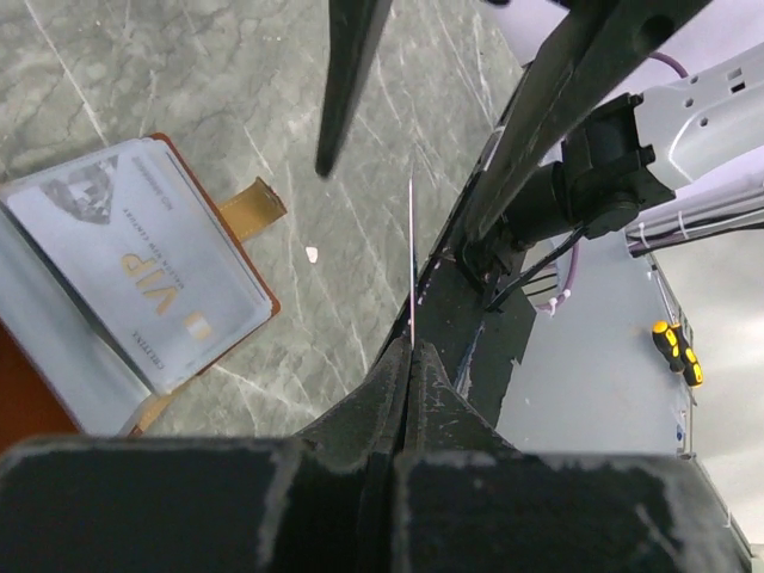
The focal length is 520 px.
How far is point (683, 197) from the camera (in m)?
0.727
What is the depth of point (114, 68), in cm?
23.8
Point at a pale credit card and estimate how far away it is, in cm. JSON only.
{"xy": [119, 221], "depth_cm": 20.4}
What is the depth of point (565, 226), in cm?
43.5
